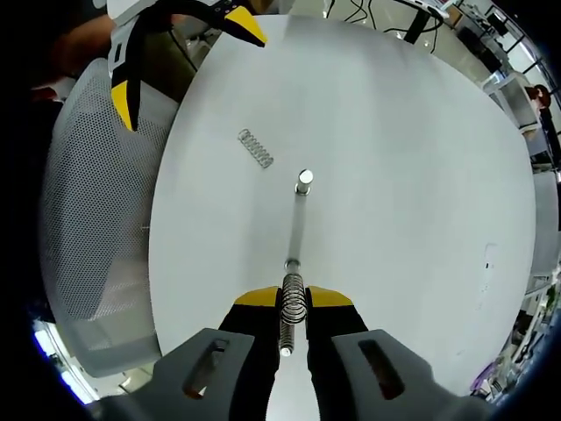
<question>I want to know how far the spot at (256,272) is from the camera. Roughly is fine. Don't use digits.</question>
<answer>Nineteen centimetres.</answer>
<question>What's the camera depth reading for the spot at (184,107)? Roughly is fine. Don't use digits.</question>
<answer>Twenty-two centimetres.</answer>
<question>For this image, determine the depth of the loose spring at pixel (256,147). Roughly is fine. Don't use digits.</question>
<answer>Twenty-one centimetres.</answer>
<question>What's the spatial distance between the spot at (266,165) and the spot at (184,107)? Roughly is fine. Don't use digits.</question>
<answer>Seventeen centimetres.</answer>
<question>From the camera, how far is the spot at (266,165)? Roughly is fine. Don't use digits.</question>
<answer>Twenty-one centimetres.</answer>
